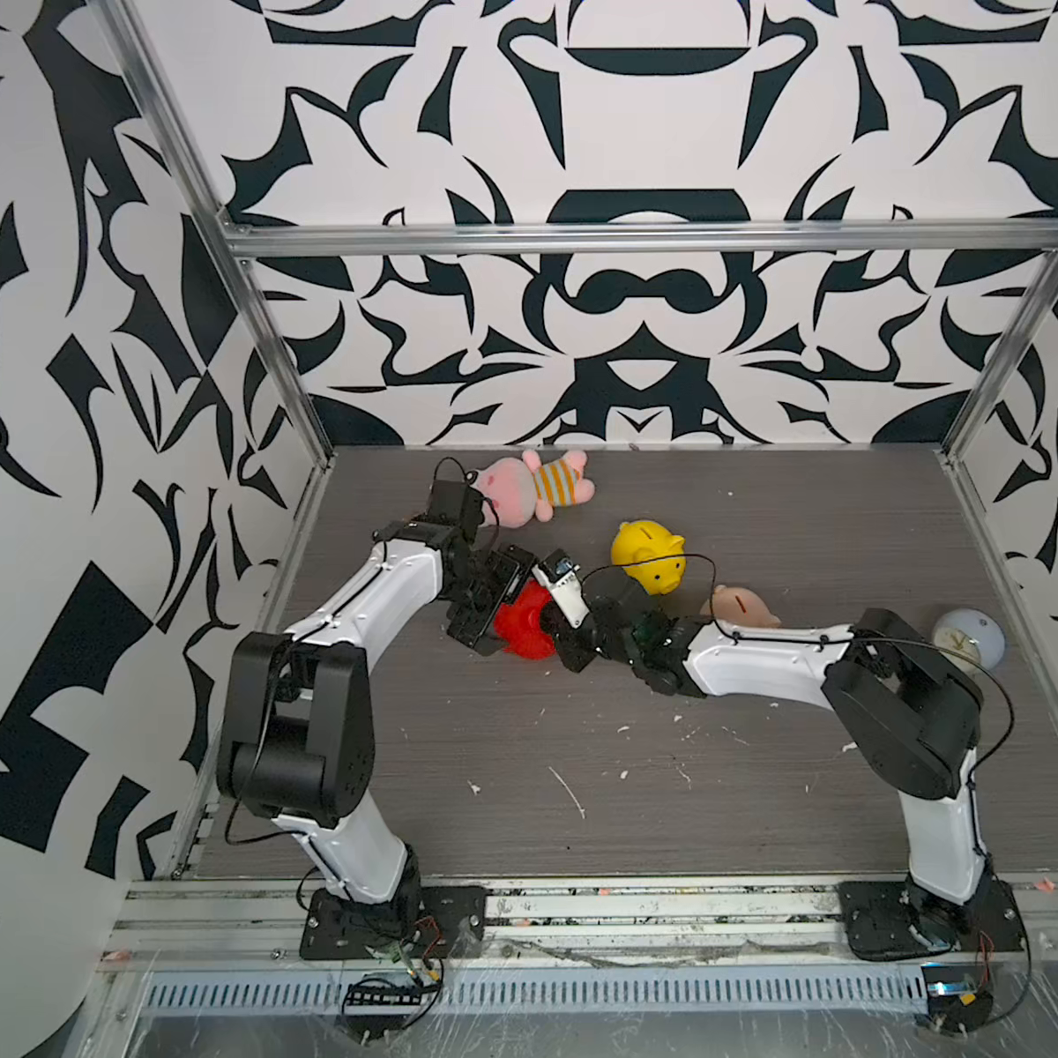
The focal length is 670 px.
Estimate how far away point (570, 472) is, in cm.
111.5
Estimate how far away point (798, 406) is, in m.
1.22
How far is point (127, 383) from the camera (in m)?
0.78
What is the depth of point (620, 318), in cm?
106.9
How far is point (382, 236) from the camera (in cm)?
95.1
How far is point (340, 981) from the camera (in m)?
0.72
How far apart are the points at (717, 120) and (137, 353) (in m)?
0.76
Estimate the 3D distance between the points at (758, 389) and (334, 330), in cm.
71.7
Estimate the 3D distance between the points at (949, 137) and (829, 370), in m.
0.38
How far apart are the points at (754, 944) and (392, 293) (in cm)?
99.8
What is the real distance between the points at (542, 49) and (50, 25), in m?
0.51
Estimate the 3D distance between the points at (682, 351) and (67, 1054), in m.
1.16
